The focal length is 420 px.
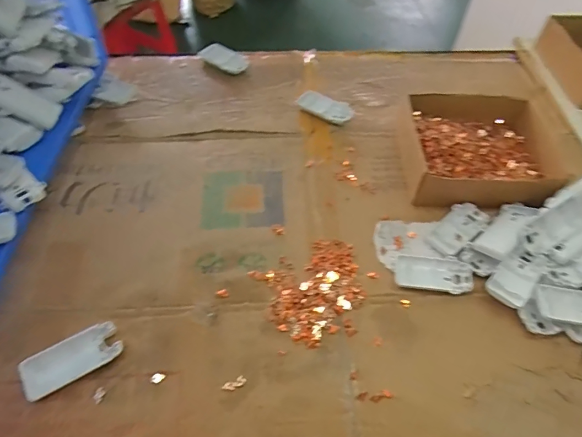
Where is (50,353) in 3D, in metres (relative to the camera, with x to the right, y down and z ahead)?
(-0.253, 0.143, 0.454)

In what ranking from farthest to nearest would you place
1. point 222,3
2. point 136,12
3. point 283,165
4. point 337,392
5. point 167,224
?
point 222,3 > point 136,12 > point 283,165 > point 167,224 > point 337,392

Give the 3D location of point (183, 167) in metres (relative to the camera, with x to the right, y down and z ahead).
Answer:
(-0.158, -0.074, 0.628)

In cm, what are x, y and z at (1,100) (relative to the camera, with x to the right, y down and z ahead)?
(-39.3, -16.0, 59.3)

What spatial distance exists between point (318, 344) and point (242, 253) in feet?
0.498

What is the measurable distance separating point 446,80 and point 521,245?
1.228ft

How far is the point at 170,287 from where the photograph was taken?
519 millimetres

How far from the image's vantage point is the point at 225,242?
0.553 m

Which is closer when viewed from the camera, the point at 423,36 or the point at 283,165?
the point at 283,165

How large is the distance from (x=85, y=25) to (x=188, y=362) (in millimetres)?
551

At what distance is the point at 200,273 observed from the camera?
526mm

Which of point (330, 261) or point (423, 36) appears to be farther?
point (423, 36)

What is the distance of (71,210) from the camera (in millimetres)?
570

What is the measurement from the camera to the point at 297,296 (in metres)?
0.512

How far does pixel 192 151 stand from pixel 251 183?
0.113m

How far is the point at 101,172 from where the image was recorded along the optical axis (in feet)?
2.040

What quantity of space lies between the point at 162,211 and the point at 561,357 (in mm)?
532

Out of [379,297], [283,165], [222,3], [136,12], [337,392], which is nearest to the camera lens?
[337,392]

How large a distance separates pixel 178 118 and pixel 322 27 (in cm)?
171.0

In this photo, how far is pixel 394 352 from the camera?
47.1 cm

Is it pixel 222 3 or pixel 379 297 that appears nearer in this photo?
pixel 379 297

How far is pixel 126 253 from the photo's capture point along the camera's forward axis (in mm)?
538

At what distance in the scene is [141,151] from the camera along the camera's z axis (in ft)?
2.169
